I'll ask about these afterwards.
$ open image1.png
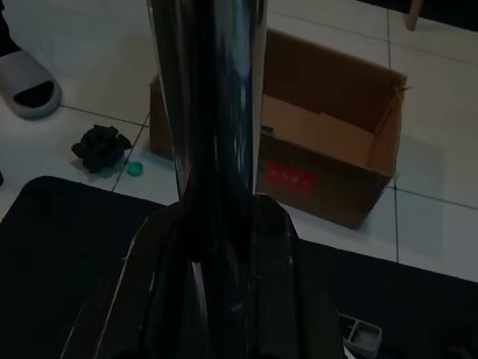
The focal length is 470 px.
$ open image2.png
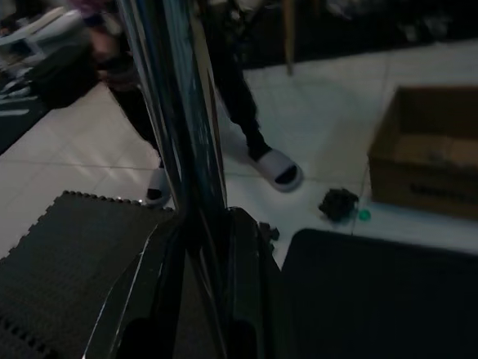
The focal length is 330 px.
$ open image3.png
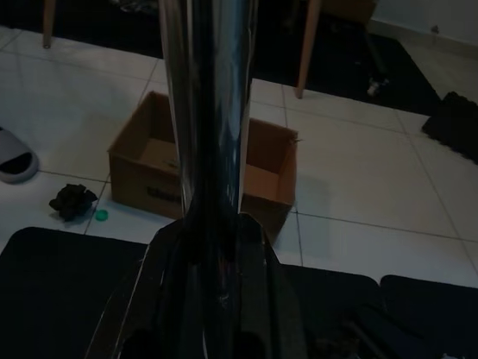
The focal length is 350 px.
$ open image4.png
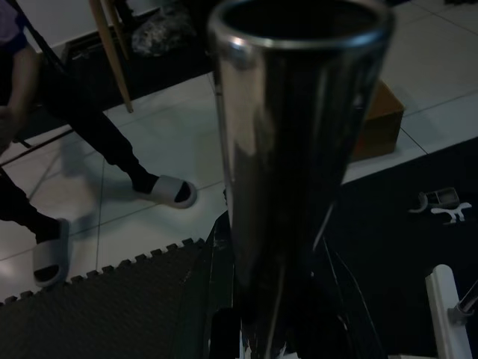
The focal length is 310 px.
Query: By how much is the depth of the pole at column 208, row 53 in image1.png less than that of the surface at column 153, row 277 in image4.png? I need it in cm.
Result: 73.3 centimeters
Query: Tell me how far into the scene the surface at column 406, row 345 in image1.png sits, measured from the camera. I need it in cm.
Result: 73.0 centimeters
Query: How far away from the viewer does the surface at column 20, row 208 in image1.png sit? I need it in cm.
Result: 78.3 centimeters
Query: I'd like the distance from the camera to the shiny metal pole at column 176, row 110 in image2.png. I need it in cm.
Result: 8.8 centimeters
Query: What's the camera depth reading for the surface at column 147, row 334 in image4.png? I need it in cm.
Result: 71.3 centimeters
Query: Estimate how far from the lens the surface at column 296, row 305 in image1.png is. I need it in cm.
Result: 7.1 centimeters
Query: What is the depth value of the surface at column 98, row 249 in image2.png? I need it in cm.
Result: 102.5 centimeters
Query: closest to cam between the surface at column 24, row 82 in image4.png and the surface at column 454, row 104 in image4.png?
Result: the surface at column 24, row 82 in image4.png
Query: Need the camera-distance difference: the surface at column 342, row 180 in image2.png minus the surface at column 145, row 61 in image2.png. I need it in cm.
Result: 82.8 centimeters
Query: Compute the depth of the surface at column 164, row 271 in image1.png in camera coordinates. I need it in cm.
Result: 8.0 centimeters
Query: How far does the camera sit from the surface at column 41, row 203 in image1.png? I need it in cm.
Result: 79.4 centimeters
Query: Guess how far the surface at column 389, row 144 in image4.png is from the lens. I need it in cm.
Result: 87.3 centimeters
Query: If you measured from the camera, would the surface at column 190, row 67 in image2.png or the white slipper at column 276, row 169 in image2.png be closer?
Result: the surface at column 190, row 67 in image2.png
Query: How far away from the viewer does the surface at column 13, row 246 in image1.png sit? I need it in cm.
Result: 74.1 centimeters
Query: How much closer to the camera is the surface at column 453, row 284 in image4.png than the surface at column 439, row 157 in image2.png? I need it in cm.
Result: 30.0 centimeters
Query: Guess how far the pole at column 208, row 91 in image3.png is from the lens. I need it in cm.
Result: 7.2 centimeters
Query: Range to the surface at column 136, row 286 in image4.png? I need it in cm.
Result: 79.6 centimeters
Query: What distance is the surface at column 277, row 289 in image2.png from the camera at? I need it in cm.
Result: 7.1 centimeters
